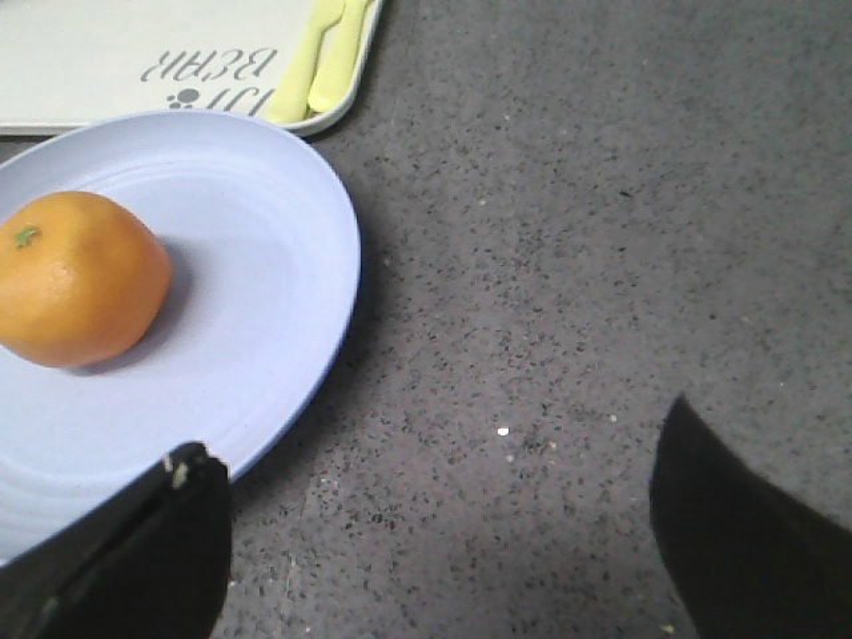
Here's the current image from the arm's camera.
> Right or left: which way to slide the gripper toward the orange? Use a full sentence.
The side of the gripper that the orange is on is the left.
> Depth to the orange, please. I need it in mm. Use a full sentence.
The z-distance from the camera to the orange is 254 millimeters.
